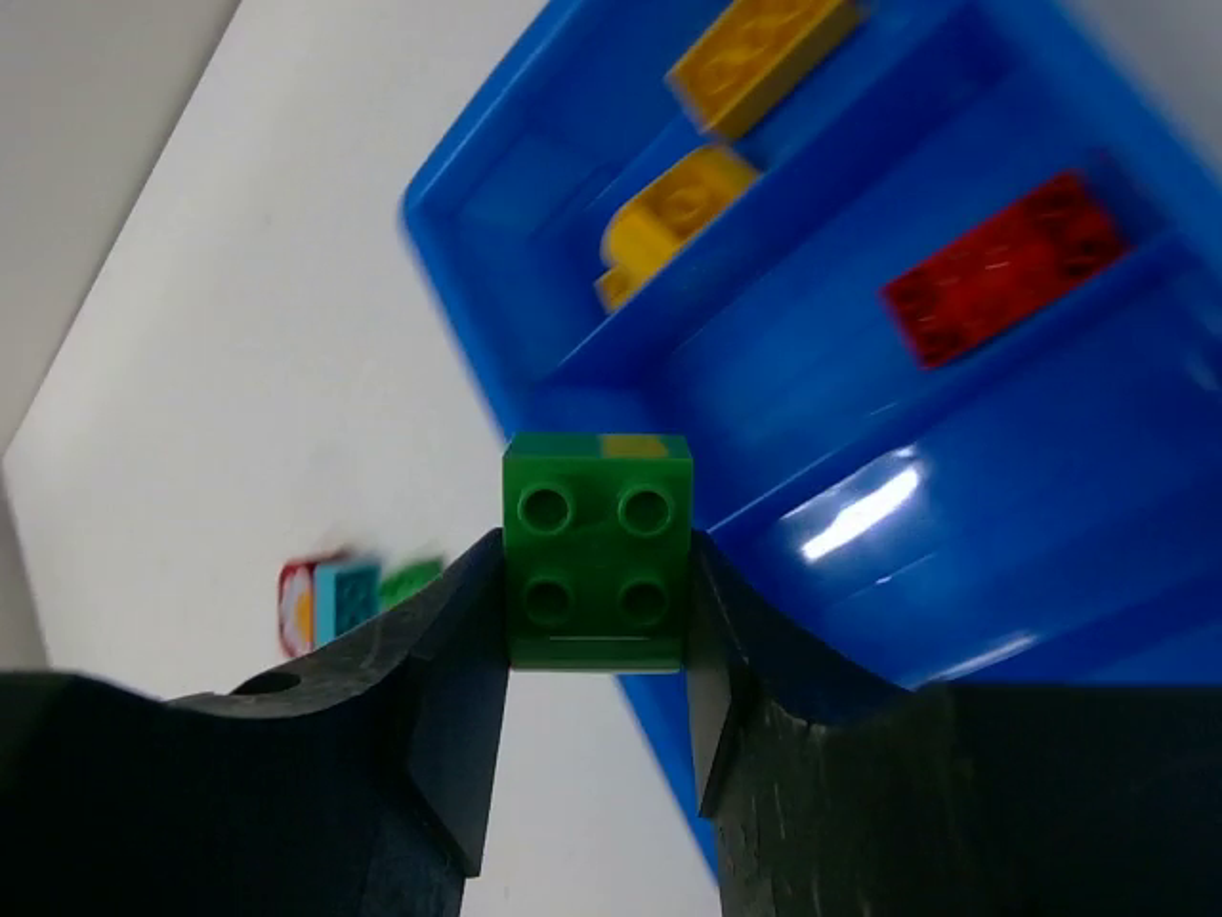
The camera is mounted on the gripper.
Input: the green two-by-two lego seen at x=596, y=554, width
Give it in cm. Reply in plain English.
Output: In reality, the green two-by-two lego seen at x=596, y=554 is 3.1 centimeters wide.
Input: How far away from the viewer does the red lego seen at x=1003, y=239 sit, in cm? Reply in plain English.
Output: The distance from the camera to the red lego seen at x=1003, y=239 is 22.1 centimeters.
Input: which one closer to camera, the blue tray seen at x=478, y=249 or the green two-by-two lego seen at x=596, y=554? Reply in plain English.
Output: Of the blue tray seen at x=478, y=249 and the green two-by-two lego seen at x=596, y=554, the camera is closer to the green two-by-two lego.
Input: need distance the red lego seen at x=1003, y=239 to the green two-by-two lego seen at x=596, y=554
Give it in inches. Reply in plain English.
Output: Straight-line distance, the red lego seen at x=1003, y=239 to the green two-by-two lego seen at x=596, y=554: 6.7 inches.
